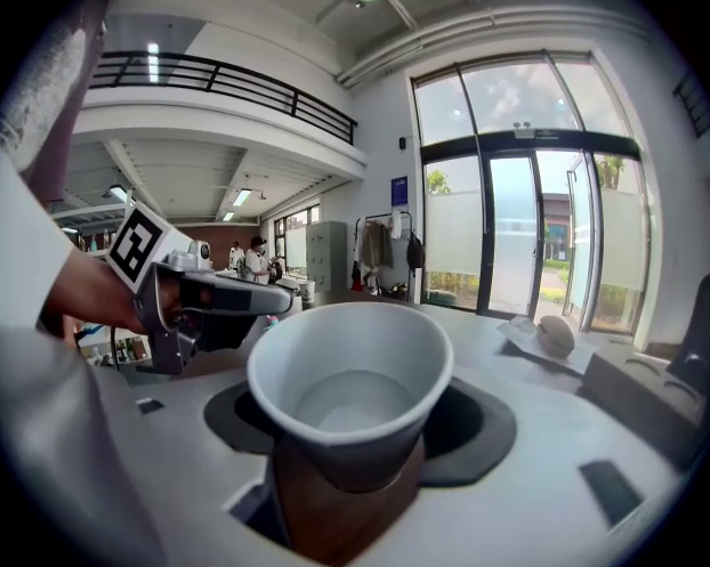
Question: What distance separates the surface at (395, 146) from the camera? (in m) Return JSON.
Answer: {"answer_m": 2.32}

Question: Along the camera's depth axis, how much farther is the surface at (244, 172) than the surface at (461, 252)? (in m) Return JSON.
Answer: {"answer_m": 0.39}

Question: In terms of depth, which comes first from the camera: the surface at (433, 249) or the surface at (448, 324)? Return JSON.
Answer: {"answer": "surface at (448, 324)"}

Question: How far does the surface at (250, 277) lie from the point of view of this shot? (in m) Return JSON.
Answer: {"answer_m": 2.54}

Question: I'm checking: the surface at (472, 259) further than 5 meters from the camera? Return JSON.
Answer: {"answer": false}

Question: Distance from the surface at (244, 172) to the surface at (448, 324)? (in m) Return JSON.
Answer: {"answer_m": 4.02}

